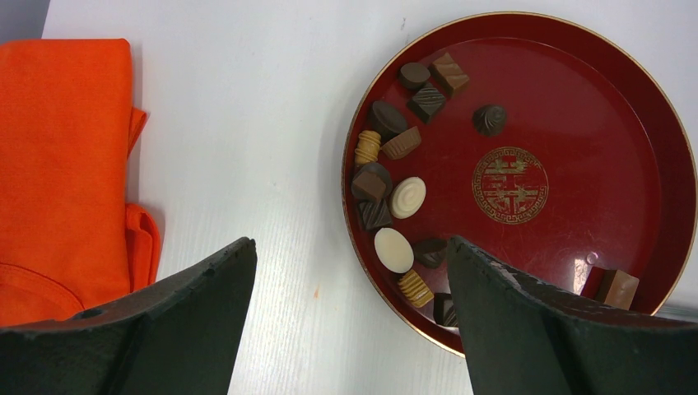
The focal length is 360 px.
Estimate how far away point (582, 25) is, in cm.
30.9
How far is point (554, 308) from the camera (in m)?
0.075
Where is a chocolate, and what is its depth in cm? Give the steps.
Location: (427, 102)
Endpoints: (415, 115), (438, 91)
Apparent size = √((438 - 415)² + (115 - 91)²) = 33 px
Real size ≈ 2.8 cm
Distance from the camera = focal length · real size / apparent size = 360 · 2.8 / 33 = 30.5 cm
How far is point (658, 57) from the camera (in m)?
0.337
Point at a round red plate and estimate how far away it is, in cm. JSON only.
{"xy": [588, 202], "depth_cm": 31.9}
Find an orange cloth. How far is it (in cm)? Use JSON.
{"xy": [78, 238], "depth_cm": 28.6}
